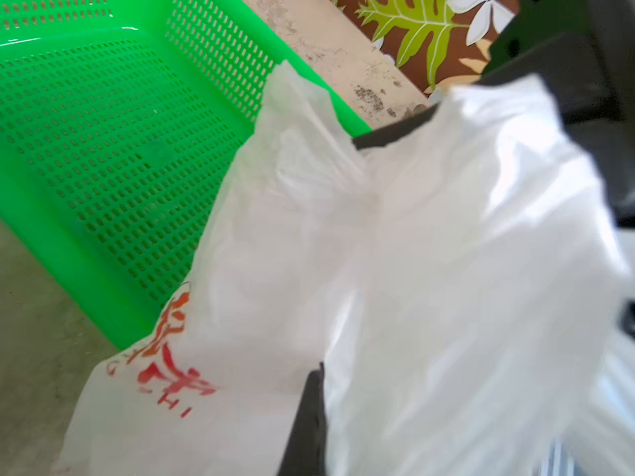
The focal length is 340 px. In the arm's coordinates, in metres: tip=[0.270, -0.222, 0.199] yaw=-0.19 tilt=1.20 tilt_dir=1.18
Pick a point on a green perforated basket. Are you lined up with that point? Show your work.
Green perforated basket: pixel (62, 47)
Spot straight below the gripper: (203, 451)
Error right in the picture ~ -0.205 m
Error up in the picture ~ 0.301 m
Picture right, in the arm's axes = (cos(yaw), sin(yaw)) = (cos(-0.19), sin(-0.19)) = (0.982, -0.189)
Picture up, in the arm's axes = (-sin(yaw), cos(yaw)) = (0.189, 0.982)
Move = error right * picture right + error up * picture up = -0.205 * (0.982, -0.189) + 0.301 * (0.189, 0.982) = (-0.144, 0.334) m
Goal = tip + move = (0.270, -0.222) + (-0.144, 0.334) = (0.126, 0.112) m
Length of the move = sqrt((-0.144)**2 + 0.334**2) = 0.364 m
Lined up (within 0.02 m)? 0.364 >= 0.02, so no
